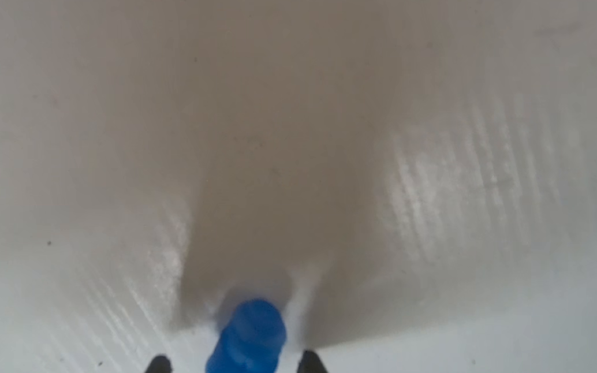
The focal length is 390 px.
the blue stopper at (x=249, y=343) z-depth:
95 millimeters
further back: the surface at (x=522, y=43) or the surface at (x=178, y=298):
The surface at (x=178, y=298)
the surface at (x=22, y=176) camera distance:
84 millimeters
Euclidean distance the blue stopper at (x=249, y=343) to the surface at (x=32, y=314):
64 millimeters
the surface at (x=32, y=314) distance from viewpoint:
101 millimeters
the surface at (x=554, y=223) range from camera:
96 millimeters
